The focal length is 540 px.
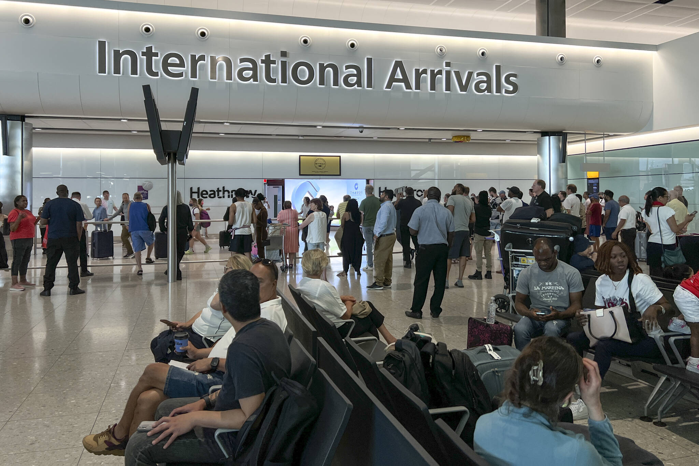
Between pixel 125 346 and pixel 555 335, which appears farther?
pixel 125 346

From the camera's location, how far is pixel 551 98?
15516 mm

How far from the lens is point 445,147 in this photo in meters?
22.7

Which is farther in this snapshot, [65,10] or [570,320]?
[65,10]

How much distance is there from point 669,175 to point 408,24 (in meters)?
9.33

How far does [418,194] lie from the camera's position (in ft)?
73.3

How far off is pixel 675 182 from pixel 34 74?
56.9 ft

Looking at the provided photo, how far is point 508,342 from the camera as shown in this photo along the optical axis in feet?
14.4

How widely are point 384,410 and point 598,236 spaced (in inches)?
546

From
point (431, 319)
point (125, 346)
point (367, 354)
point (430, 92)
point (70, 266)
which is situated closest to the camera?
point (367, 354)

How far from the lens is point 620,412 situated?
367 cm

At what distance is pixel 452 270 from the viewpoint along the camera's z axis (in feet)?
37.8

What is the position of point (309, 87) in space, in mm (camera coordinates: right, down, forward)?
(-1023, -3740, 13820)

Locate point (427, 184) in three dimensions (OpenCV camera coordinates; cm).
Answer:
(332, -207, 2275)

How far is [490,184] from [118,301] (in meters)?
18.5

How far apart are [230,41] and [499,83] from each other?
24.3 feet

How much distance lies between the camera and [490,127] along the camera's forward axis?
15.9 meters

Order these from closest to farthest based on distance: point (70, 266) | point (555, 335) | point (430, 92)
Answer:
point (555, 335) < point (70, 266) < point (430, 92)

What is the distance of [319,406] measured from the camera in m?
2.10

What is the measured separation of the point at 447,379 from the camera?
243 cm

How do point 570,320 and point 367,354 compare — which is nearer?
point 367,354

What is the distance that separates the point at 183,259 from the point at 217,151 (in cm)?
782

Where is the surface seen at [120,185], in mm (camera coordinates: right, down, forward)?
(-8505, -1776, 19969)
